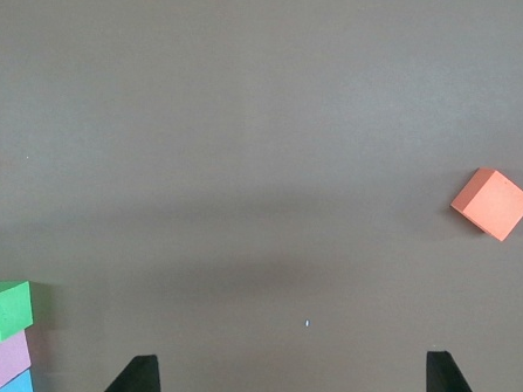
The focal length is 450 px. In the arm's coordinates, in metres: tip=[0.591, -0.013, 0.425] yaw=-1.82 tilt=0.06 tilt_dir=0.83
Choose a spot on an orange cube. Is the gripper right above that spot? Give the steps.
Orange cube: pixel (490, 200)
Going straight down, the gripper lands at: (330, 213)
Gap right in the picture ≈ 0.189 m
Gap up in the picture ≈ 0.020 m
Picture right, in the arm's axes = (cos(yaw), sin(yaw)) = (cos(-1.82), sin(-1.82)) = (-0.247, -0.969)
Picture up, in the arm's axes = (-sin(yaw), cos(yaw)) = (0.969, -0.247)
Move = gap right · picture right + gap up · picture up = 0.189 · (-0.247, -0.969) + 0.020 · (0.969, -0.247) = (-0.027, -0.188) m
New position = tip + move = (0.591, -0.013) + (-0.027, -0.188) = (0.564, -0.201) m
Distance to move = √((-0.027)² + (-0.188)²) = 0.190 m
Lined up (within 0.02 m)? 0.190 ≥ 0.02, so no
